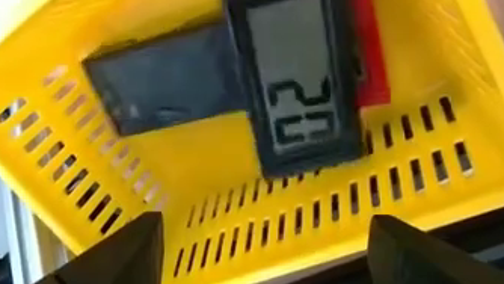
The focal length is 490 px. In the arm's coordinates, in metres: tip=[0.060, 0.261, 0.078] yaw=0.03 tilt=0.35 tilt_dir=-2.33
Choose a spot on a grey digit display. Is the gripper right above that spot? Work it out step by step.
Grey digit display: at (287, 21)
Where the gripper would land: (303, 108)
Offset right in the picture ~ -0.007 m
Offset up in the picture ~ 0.027 m
Picture right, in the arm's axes = (cos(yaw), sin(yaw)) = (cos(0.03), sin(0.03)) = (1.000, 0.030)
Picture up, in the arm's axes = (-sin(yaw), cos(yaw)) = (-0.030, 1.000)
Move = offset right * picture right + offset up * picture up = -0.007 * (1.000, 0.030) + 0.027 * (-0.030, 1.000) = (-0.008, 0.027) m
Target = tip + move = (0.060, 0.261) + (-0.008, 0.027) = (0.052, 0.288) m
Length of the move = sqrt((-0.008)**2 + 0.027**2) = 0.028 m
Lined up (within 0.02 m)? 0.028 >= 0.02, so no
